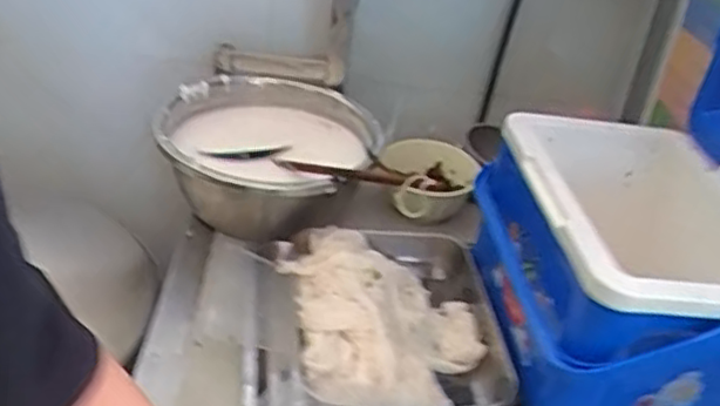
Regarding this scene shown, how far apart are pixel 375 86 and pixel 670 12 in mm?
396

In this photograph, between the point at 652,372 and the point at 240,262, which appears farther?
the point at 240,262

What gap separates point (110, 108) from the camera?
38.30 inches

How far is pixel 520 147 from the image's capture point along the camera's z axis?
0.685 m

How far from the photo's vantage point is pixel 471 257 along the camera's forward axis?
2.644 feet

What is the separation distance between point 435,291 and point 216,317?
0.245m

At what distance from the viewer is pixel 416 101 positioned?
3.471ft

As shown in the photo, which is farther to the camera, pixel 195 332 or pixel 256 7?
pixel 256 7

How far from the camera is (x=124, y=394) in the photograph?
40.2 cm

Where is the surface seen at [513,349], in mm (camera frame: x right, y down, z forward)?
(142, 135, 690)

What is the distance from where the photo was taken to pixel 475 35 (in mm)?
1030

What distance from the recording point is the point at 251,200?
0.828m

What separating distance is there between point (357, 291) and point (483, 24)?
48.3 centimetres

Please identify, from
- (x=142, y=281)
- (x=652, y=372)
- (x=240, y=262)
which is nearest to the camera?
(x=652, y=372)

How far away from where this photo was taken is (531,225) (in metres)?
0.656

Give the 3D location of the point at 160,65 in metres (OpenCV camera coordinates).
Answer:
(-0.262, -0.181, 0.976)

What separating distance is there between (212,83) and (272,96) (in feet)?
0.259

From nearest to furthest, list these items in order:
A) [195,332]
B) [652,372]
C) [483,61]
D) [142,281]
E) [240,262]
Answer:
[652,372] → [195,332] → [240,262] → [142,281] → [483,61]

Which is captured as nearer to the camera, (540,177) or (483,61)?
(540,177)

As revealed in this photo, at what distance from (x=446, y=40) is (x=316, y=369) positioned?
1.839 feet

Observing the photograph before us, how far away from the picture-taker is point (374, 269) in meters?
0.745

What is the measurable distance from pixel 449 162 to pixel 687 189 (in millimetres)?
314

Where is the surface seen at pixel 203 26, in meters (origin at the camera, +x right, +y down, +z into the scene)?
(-0.204, -0.230, 0.968)
